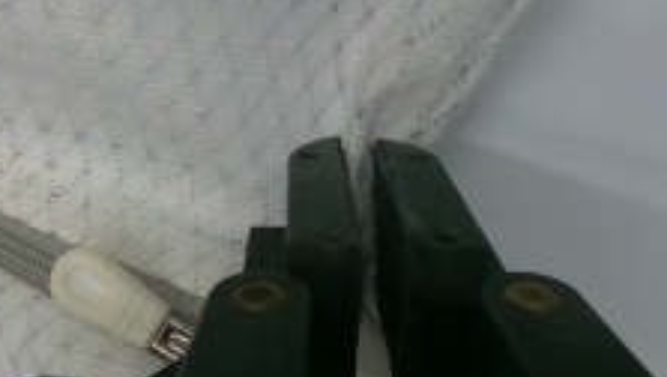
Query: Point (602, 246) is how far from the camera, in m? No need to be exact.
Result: 0.13 meters
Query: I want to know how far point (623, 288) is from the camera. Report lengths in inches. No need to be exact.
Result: 5 inches
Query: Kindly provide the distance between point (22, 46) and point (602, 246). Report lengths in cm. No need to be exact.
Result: 12 centimeters
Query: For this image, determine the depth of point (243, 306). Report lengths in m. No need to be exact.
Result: 0.07 meters
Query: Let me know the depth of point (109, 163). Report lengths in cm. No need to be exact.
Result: 12 centimeters
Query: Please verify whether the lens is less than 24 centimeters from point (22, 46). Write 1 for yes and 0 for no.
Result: 1
